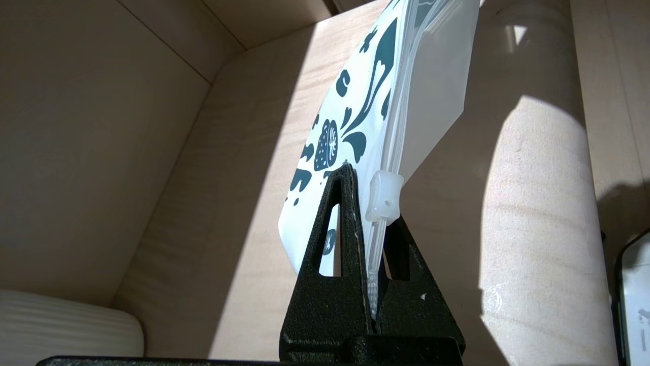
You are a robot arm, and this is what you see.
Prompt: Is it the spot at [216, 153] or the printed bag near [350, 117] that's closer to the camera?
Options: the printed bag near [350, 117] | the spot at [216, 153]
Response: the printed bag near [350, 117]

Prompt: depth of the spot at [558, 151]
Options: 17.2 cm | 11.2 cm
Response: 17.2 cm

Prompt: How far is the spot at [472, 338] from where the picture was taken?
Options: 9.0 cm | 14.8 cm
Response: 14.8 cm

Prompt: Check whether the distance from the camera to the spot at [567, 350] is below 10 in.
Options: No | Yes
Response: Yes

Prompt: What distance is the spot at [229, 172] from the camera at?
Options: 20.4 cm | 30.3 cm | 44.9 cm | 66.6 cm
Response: 30.3 cm

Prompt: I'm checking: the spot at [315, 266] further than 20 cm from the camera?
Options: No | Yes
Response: No

